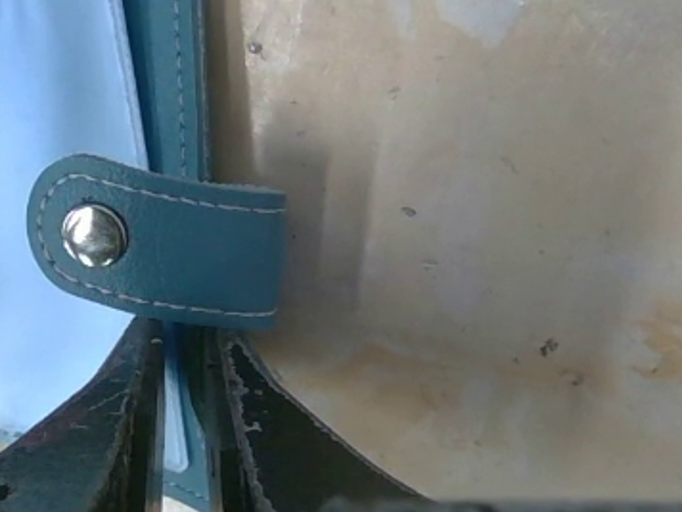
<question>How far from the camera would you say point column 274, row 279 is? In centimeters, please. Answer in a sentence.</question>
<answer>The camera is separated from point column 274, row 279 by 13.1 centimeters.</answer>
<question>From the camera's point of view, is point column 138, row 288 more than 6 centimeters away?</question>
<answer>yep</answer>
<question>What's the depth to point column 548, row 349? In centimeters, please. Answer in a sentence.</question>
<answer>Point column 548, row 349 has a depth from the camera of 12.9 centimeters.</answer>
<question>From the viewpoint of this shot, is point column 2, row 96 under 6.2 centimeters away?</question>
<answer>nope</answer>
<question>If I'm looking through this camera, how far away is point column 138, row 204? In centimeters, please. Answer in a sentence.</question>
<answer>The distance from the camera to point column 138, row 204 is 11.9 centimeters.</answer>
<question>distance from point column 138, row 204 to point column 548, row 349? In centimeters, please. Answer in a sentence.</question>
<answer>The direct distance between point column 138, row 204 and point column 548, row 349 works out to 6.4 centimeters.</answer>
